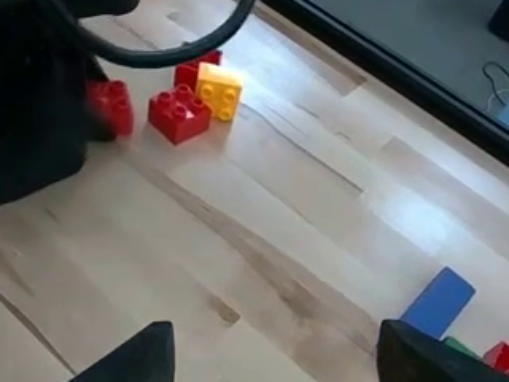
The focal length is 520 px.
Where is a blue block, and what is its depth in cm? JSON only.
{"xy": [430, 315], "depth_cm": 30.8}
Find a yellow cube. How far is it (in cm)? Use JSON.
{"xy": [218, 86], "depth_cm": 36.3}
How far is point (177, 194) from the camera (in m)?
0.339
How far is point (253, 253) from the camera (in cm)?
32.5
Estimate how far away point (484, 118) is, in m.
0.432
